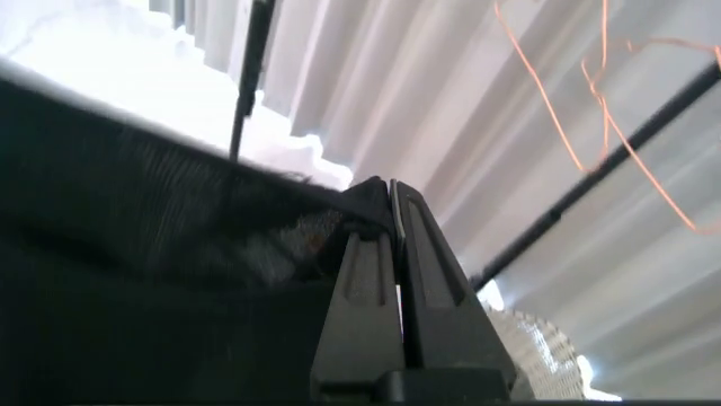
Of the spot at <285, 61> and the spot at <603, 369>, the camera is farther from the spot at <285, 61>.
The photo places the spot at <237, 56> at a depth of 1.64 m.
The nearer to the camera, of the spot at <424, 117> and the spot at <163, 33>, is the spot at <424, 117>.
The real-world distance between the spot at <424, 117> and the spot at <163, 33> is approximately 1.44 m.
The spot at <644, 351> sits 1.17 m from the camera.
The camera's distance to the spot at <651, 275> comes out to 1.06 m.
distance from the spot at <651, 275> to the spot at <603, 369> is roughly 0.44 m
